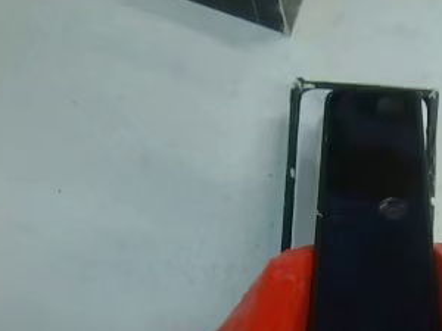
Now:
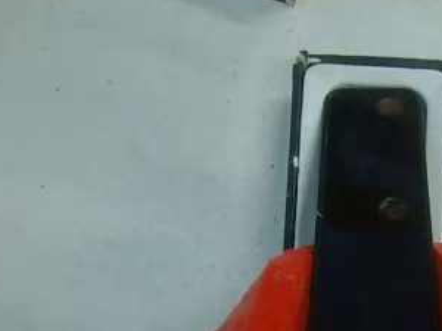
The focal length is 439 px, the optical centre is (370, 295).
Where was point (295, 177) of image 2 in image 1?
[291, 187]
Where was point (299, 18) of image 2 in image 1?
[295, 46]
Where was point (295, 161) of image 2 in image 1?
[292, 171]
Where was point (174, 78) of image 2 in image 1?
[181, 97]
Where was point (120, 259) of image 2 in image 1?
[129, 259]
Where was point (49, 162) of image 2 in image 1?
[65, 170]
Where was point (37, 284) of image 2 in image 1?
[52, 281]
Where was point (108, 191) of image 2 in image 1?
[119, 198]
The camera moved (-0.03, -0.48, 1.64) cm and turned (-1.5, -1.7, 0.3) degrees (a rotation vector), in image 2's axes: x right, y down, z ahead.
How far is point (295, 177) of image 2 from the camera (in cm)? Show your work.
Match in image 1: (291, 187)
Lens distortion: small
Corrected for the turn = (291, 187) rotated by (1.5, 1.7, -0.3) degrees = (303, 176)
Shift in x = 303 − 295 = 8 px, too small to triangulate
Depth ≈ 12.3 cm
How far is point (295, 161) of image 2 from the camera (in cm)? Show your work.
Match in image 1: (292, 171)
Lens distortion: small
Corrected for the turn = (292, 171) rotated by (1.5, 1.7, -0.3) degrees = (304, 160)
Shift in x = 304 − 295 = 9 px, too small to triangulate
Depth ≈ 12.4 cm
